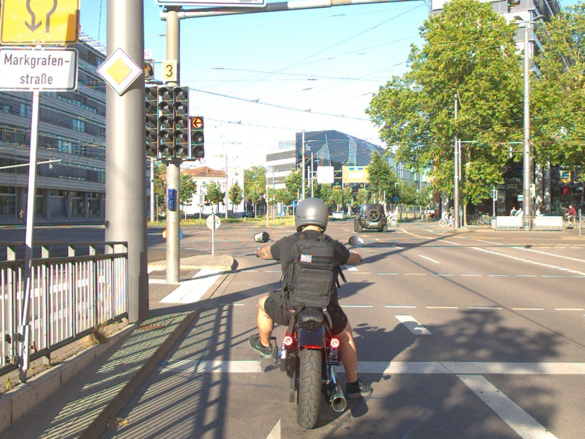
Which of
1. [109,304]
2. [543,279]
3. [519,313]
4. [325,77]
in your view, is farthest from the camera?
[325,77]

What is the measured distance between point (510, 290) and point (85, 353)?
9728mm

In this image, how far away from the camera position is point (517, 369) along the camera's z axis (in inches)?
269

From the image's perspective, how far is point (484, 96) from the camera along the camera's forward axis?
212 ft

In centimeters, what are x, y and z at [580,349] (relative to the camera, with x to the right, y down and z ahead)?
(324, 140, 773)

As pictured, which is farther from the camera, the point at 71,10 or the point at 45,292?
the point at 45,292

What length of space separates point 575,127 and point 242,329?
57.5 meters

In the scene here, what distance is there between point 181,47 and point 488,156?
190 ft

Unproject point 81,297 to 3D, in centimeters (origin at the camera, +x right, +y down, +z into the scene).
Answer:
(-189, 67, 621)

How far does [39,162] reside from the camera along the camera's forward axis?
69.2 metres

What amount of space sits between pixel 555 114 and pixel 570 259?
41.5 metres

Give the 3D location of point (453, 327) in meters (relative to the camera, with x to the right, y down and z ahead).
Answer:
(2.16, 1.38, 9.24)

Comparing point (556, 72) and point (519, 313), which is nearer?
point (519, 313)

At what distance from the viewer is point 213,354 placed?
7.45 meters

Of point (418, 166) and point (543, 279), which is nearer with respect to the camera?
point (543, 279)

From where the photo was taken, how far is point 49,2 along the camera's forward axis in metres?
5.23

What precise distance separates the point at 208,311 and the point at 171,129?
15.7ft

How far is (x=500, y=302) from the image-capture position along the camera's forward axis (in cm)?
1164

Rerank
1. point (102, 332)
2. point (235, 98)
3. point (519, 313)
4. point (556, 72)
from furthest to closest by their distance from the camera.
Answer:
point (556, 72), point (235, 98), point (519, 313), point (102, 332)

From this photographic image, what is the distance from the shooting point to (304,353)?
486 cm

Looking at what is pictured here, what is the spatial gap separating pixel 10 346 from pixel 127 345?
241 centimetres

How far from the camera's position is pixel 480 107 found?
5993 cm

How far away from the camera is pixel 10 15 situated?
17.4ft
